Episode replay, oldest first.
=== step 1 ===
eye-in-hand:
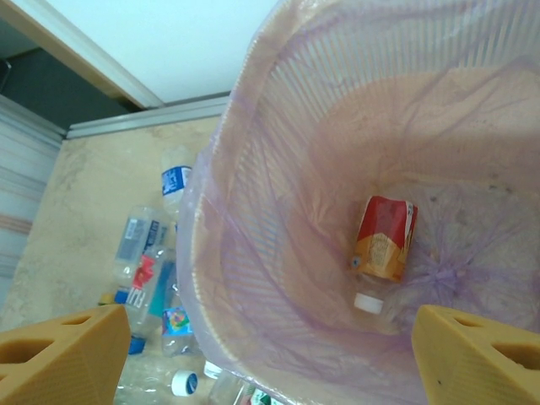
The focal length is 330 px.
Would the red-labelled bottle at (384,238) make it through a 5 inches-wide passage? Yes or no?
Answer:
Yes
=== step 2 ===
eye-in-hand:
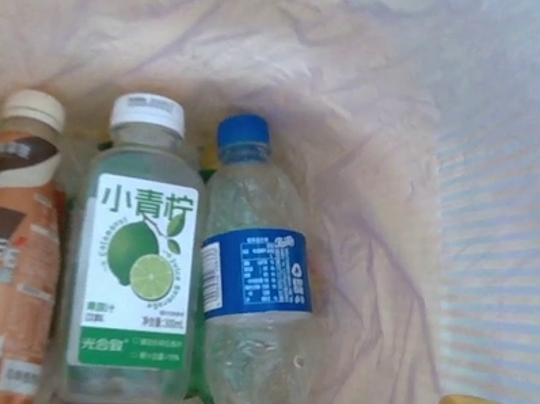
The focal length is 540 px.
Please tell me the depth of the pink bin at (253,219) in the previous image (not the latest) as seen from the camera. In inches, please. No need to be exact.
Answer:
8
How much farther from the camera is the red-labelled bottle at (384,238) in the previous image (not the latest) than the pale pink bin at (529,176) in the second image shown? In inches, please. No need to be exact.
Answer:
8
